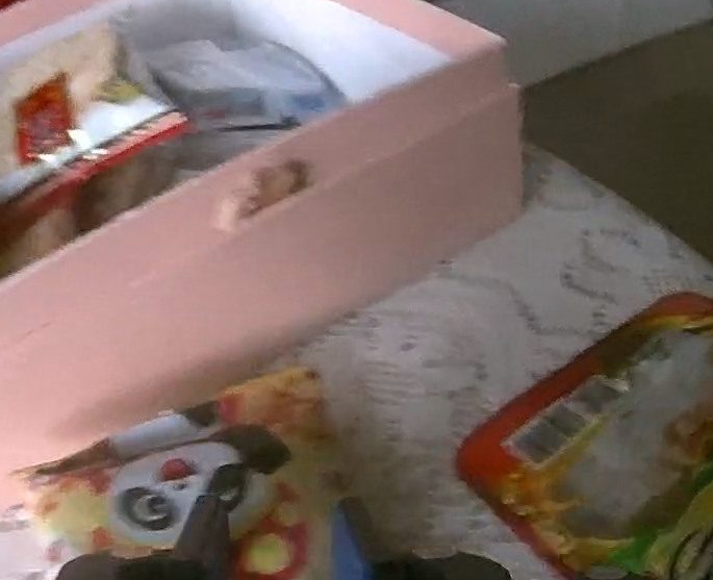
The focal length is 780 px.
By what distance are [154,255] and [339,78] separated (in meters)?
0.16

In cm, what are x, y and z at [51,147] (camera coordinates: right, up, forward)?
(-10.4, 5.0, 25.0)

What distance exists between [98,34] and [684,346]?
9.73 inches

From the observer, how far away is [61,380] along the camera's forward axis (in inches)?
7.44

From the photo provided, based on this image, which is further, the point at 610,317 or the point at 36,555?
the point at 610,317

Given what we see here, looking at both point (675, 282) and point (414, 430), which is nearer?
point (414, 430)

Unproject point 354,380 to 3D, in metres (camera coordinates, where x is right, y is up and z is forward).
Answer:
(0.000, -0.026, 0.227)

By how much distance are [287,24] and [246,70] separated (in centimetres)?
3.3

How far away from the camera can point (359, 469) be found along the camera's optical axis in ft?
0.67

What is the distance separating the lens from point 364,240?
23.0cm

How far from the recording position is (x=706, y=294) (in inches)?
9.39

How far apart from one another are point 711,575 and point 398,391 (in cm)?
10.3

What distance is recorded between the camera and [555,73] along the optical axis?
135.7 centimetres

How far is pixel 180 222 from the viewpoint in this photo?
7.46 inches

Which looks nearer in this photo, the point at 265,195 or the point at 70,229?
the point at 265,195

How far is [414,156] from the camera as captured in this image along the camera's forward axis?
22.5cm

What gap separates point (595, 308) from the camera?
238mm
